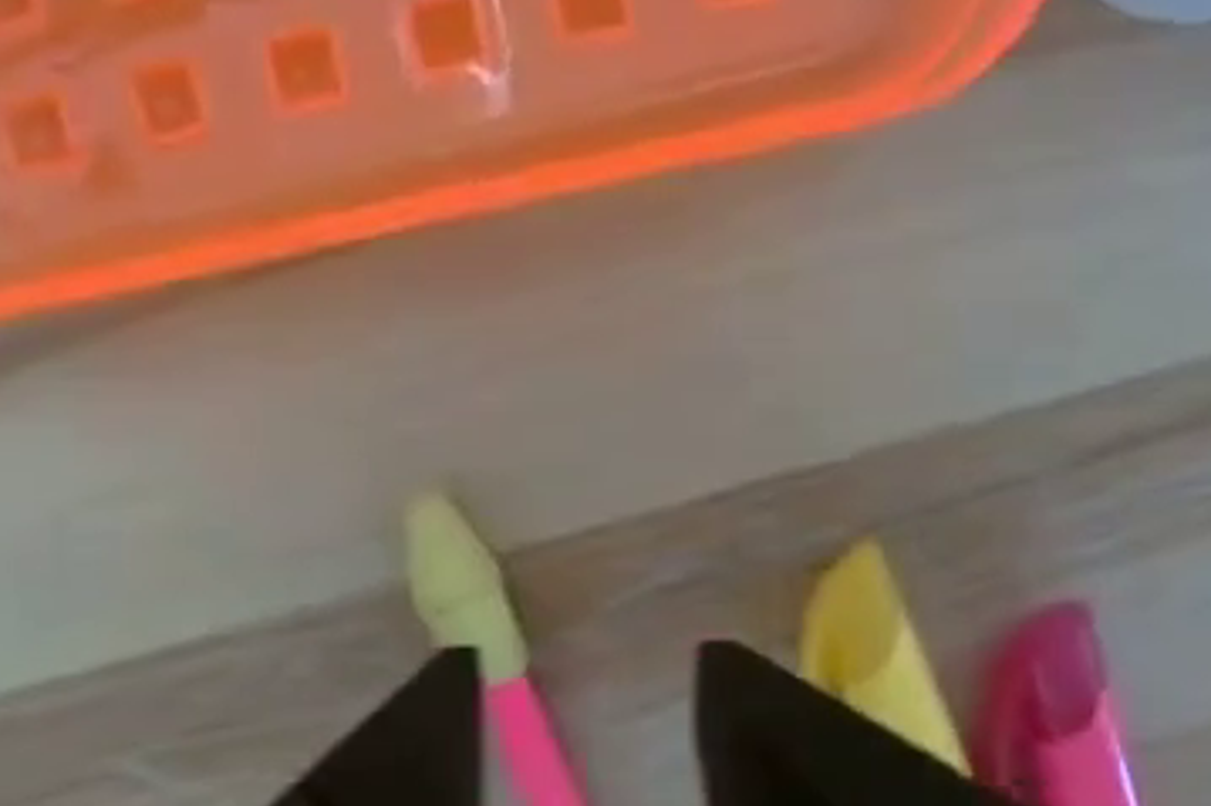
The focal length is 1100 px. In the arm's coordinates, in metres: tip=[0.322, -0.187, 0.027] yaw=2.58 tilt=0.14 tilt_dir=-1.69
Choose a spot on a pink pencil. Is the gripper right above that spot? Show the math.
Pink pencil: at (453, 571)
Where the gripper would land: (576, 576)
Gap right in the picture ≈ -0.016 m
Gap up in the picture ≈ 0.001 m
Picture right, in the arm's axes = (cos(yaw), sin(yaw)) = (cos(2.58), sin(2.58)) = (-0.846, 0.533)
Picture up, in the arm's axes = (-sin(yaw), cos(yaw)) = (-0.533, -0.846)
Move = gap right × picture right + gap up × picture up = -0.016 × (-0.846, 0.533) + 0.001 × (-0.533, -0.846) = (0.013, -0.009) m
New position = tip + move = (0.322, -0.187) + (0.013, -0.009) = (0.335, -0.196) m
Distance to move = √(0.013² + (-0.009)²) = 0.016 m
Lined up (within 0.02 m)? 0.016 < 0.02, so yes
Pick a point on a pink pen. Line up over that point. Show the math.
Pink pen: at (1054, 743)
Where the gripper would land: (576, 576)
Gap right in the picture ≈ 0.058 m
Gap up in the picture ≈ -0.018 m
Picture right, in the arm's axes = (cos(yaw), sin(yaw)) = (cos(2.58), sin(2.58)) = (-0.846, 0.533)
Picture up, in the arm's axes = (-sin(yaw), cos(yaw)) = (-0.533, -0.846)
Move = gap right × picture right + gap up × picture up = 0.058 × (-0.846, 0.533) + (-0.018) × (-0.533, -0.846) = (-0.039, 0.046) m
New position = tip + move = (0.322, -0.187) + (-0.039, 0.046) = (0.283, -0.141) m
Distance to move = √((-0.039)² + 0.046²) = 0.060 m
Already lined up (within 0.02 m)? 0.060 ≥ 0.02, so no
